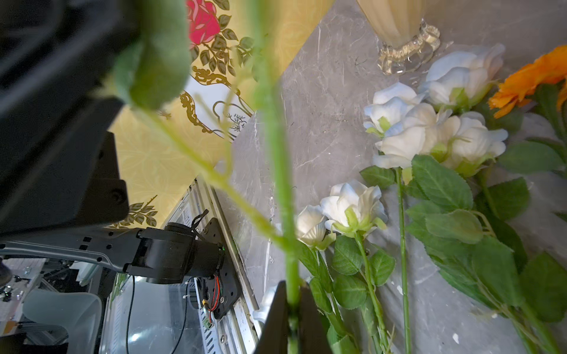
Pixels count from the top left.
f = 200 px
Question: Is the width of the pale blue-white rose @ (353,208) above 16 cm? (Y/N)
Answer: N.

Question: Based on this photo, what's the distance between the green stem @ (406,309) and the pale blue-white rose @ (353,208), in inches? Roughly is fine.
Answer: 4 in.

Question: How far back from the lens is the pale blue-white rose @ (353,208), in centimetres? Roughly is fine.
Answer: 24 cm.

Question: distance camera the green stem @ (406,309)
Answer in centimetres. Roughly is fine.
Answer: 21 cm.

